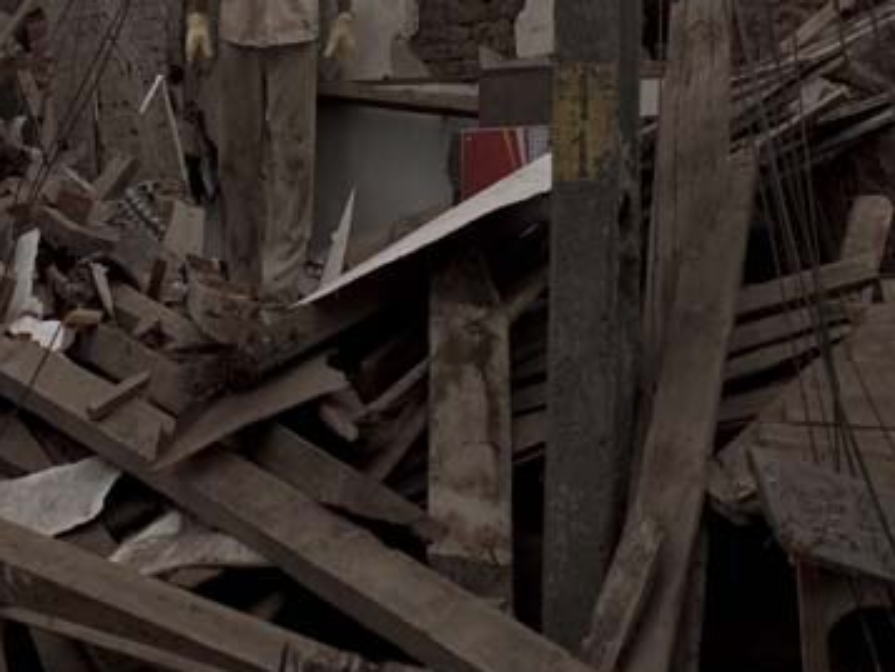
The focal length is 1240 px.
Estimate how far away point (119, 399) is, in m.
3.558
